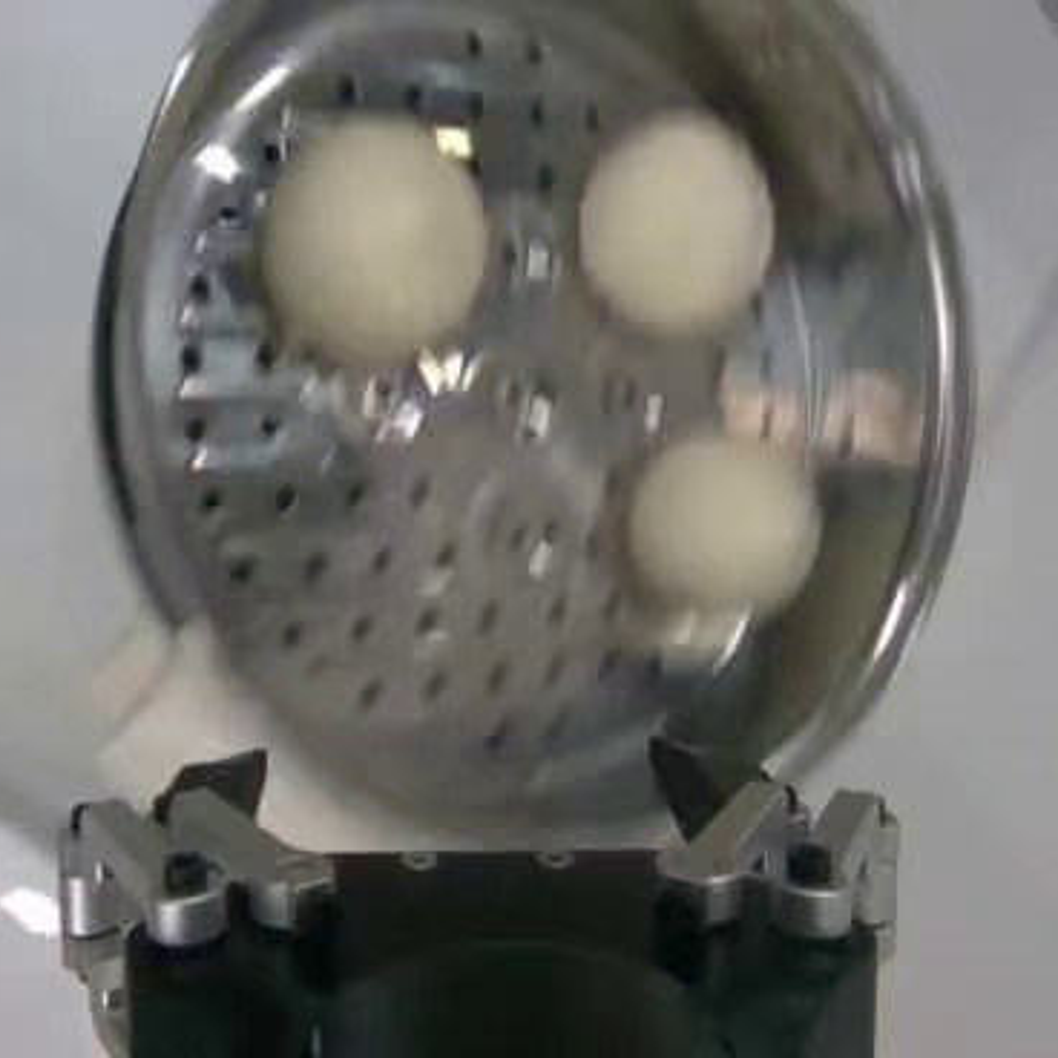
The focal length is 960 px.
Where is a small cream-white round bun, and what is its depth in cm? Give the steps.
Location: (372, 228)
Edge pixels: (282, 321), (460, 168)
Apparent size = sqrt((460 - 282)**2 + (321 - 168)**2) = 235 px
Actual size ~ 7.4 cm
Depth = focal length * actual size / apparent size = 960 * 7.4 / 235 = 30.2 cm
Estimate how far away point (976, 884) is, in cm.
46.6
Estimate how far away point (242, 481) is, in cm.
31.1
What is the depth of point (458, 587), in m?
0.344
